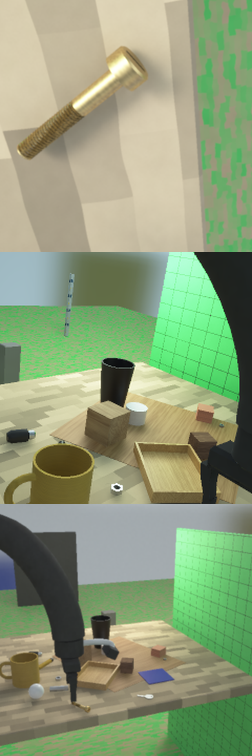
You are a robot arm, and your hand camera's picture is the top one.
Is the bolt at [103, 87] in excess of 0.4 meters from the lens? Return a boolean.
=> false
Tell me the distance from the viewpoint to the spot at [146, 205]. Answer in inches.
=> It's 7.4 inches away.
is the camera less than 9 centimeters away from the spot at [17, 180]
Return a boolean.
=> false
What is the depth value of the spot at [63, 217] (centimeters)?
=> Depth: 19.1 centimeters.
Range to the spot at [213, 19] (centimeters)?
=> Approximately 78.4 centimeters.
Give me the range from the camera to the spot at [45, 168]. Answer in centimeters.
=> About 17.8 centimeters from the camera.
